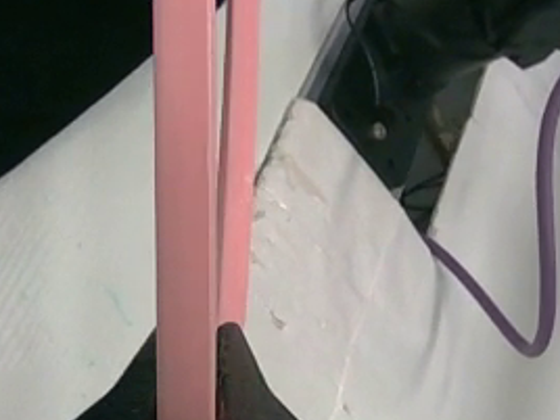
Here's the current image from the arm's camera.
Please report the distance between the lens and the spot at pixel <525, 308>. Report lengths in millimetres. Roughly is fine. Answer in a sentence. The estimated depth of the spot at pixel <525, 308> from the camera is 557 millimetres.
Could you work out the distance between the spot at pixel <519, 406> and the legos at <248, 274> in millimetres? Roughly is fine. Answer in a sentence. This photo doesn't show any legos.
Depth-wise, which is further back, the pink bar at <187, 51> or the spot at pixel <529, 19>? Answer in a sentence. Of the pink bar at <187, 51> and the spot at pixel <529, 19>, the more distant from the viewpoint is the spot at pixel <529, 19>.
